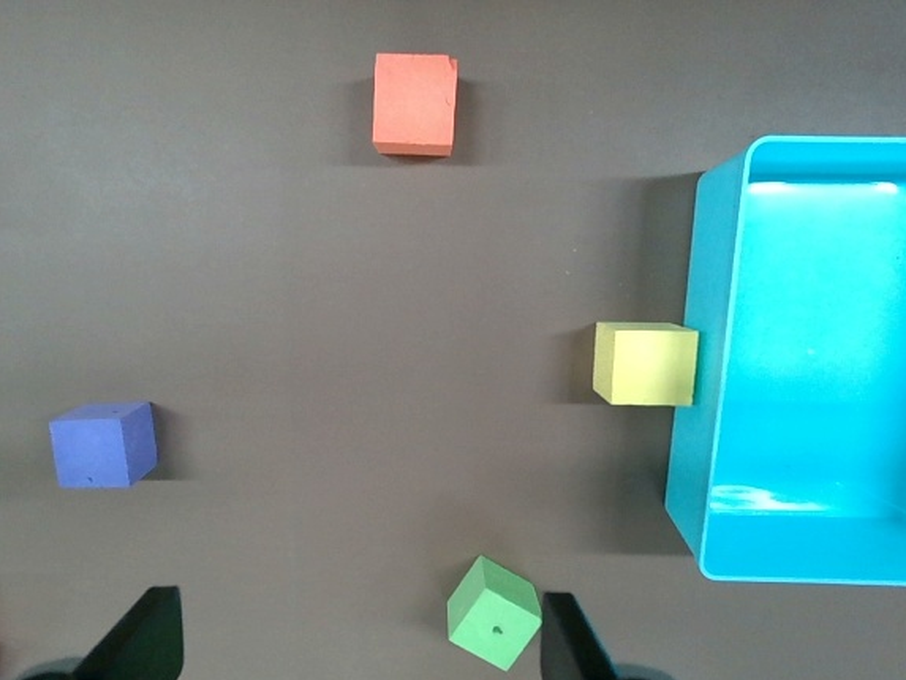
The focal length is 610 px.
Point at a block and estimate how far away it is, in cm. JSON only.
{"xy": [492, 608], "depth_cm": 52.3}
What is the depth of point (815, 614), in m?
0.580
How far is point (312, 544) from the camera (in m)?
0.586
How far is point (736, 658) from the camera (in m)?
0.594
